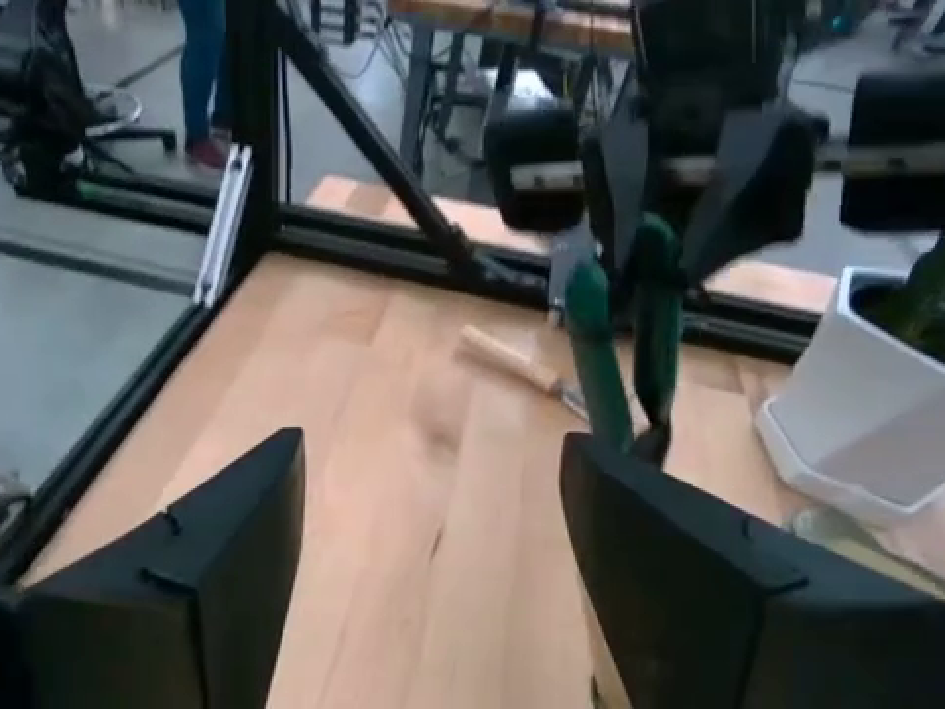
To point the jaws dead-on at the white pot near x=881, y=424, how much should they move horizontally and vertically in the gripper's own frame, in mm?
316 millimetres to the right / 134 millimetres down

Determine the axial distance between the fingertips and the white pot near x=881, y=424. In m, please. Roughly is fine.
0.27 metres

